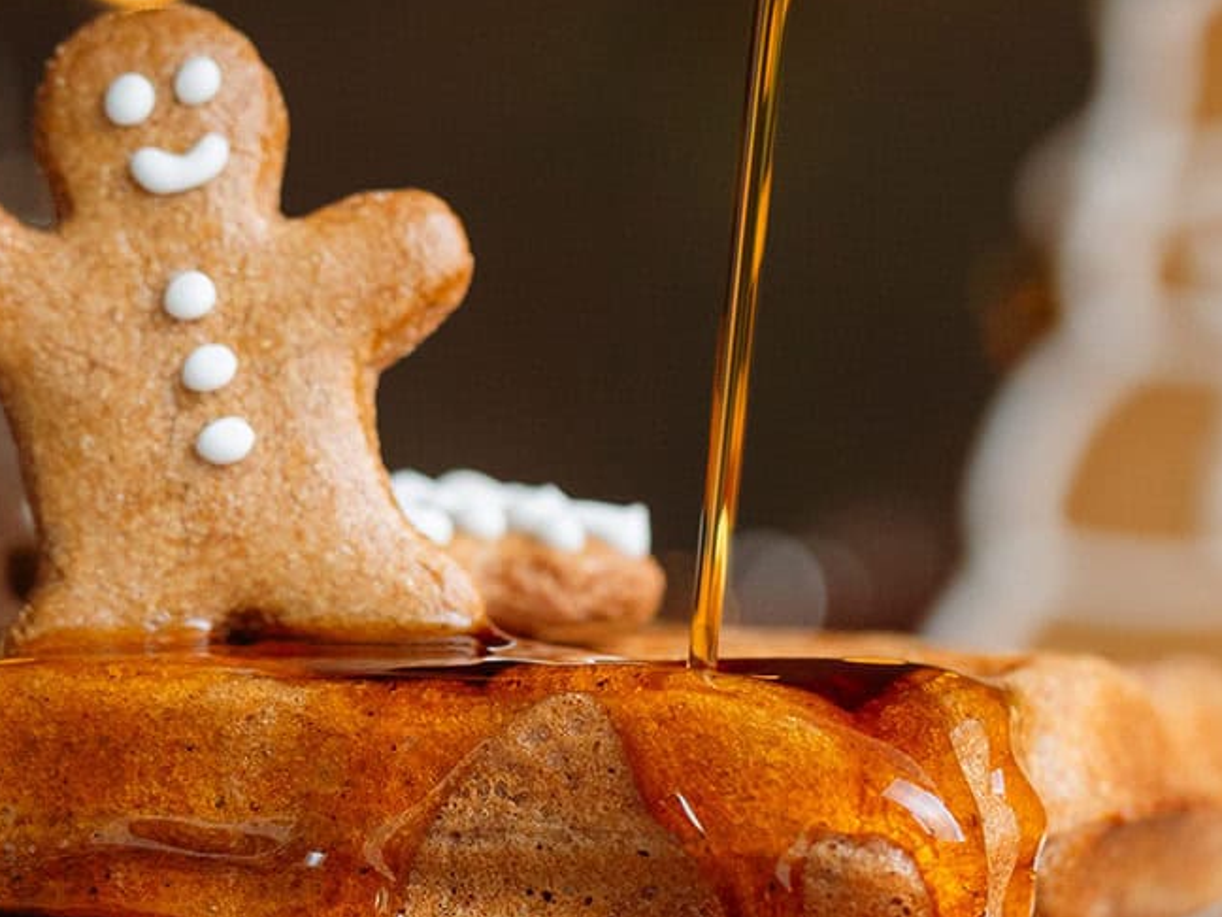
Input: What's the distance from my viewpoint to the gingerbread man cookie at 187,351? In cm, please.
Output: 39.0
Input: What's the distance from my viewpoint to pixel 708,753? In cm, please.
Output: 34.5
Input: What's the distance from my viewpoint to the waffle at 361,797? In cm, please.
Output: 35.3
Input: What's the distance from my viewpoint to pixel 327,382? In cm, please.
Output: 39.1
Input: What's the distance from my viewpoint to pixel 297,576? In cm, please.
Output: 38.5
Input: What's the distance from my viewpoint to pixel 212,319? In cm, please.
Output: 39.2
